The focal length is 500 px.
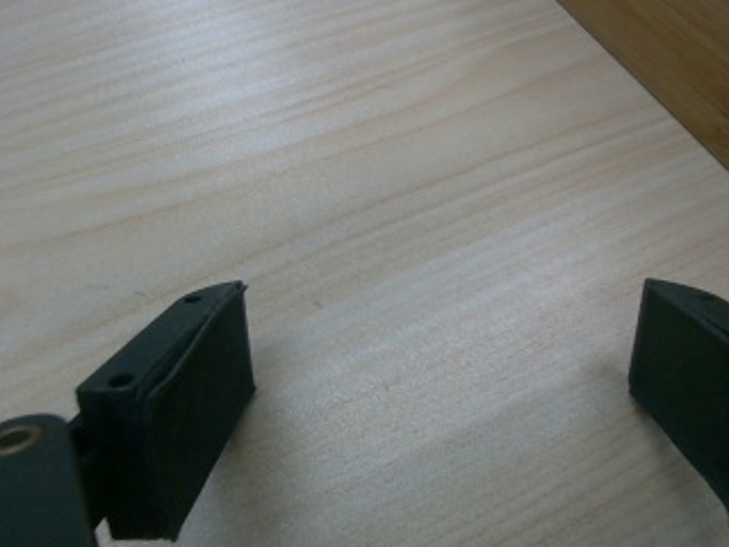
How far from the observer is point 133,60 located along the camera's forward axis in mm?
156

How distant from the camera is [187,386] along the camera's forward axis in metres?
0.070

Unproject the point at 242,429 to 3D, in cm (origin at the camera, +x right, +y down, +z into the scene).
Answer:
(-2.4, 3.1, 10.1)

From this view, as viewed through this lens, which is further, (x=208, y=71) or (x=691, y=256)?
(x=208, y=71)

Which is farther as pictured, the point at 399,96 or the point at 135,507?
the point at 399,96

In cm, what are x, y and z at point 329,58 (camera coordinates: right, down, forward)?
(-1.1, -6.6, 15.3)

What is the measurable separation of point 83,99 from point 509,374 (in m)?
0.140

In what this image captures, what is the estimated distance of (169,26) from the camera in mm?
164

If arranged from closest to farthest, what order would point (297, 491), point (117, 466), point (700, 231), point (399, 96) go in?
point (117, 466)
point (297, 491)
point (700, 231)
point (399, 96)

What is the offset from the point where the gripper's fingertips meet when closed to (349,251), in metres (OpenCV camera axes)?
(-0.022, -0.013, 0.007)

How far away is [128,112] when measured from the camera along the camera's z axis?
0.476 feet

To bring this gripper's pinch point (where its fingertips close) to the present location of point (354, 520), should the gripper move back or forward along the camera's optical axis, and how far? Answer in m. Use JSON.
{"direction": "back", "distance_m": 0.021}

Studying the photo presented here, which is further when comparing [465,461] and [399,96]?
[399,96]

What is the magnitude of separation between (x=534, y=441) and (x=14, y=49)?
0.186m

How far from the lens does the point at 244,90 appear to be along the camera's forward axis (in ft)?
0.485

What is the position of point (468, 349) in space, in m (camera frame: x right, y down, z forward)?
(0.023, 0.017, 0.106)

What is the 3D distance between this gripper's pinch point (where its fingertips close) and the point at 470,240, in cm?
1.9

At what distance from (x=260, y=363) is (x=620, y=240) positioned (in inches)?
3.53

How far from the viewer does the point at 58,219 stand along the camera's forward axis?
0.128 m

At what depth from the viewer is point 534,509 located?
0.294ft

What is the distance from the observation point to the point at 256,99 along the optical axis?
0.479 ft

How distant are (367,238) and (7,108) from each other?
0.112m

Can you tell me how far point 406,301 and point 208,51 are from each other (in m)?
0.105

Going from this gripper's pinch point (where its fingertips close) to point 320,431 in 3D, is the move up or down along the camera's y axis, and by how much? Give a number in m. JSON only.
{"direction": "down", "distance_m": 0.024}

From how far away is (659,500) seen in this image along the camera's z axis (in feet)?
0.291

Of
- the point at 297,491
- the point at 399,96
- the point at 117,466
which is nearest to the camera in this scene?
the point at 117,466
